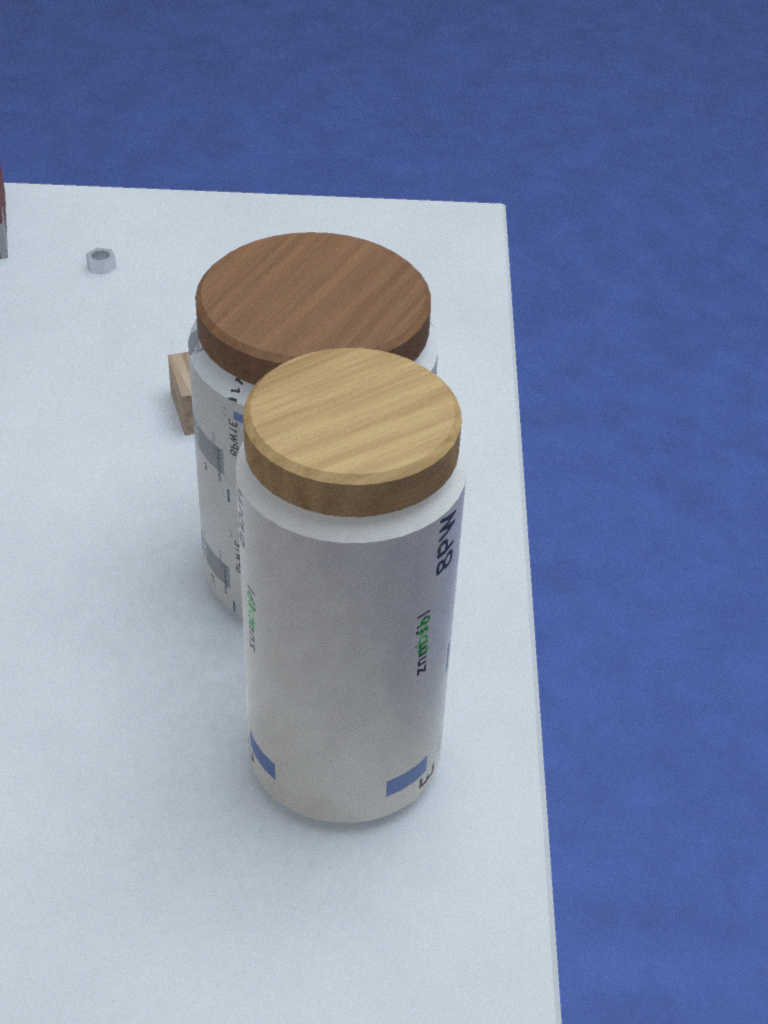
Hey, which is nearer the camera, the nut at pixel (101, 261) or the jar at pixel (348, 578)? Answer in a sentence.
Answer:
In this photo, of the nut at pixel (101, 261) and the jar at pixel (348, 578), the one closer to the camera is the jar.
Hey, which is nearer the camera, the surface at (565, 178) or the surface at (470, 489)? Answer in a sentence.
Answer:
In this photo, of the surface at (565, 178) and the surface at (470, 489), the one closer to the camera is the surface at (470, 489).
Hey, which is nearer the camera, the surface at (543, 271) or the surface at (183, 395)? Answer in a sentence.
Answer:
In this photo, of the surface at (543, 271) and the surface at (183, 395), the one closer to the camera is the surface at (183, 395).
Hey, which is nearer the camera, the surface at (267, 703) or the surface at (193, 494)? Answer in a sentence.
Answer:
In this photo, of the surface at (267, 703) and the surface at (193, 494), the one closer to the camera is the surface at (267, 703).
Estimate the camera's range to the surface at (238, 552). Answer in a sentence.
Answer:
In this image, the depth of the surface at (238, 552) is roughly 20.0 inches.
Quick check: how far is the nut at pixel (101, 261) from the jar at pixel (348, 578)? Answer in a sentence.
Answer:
The real-world distance between the nut at pixel (101, 261) and the jar at pixel (348, 578) is approximately 14.3 inches.
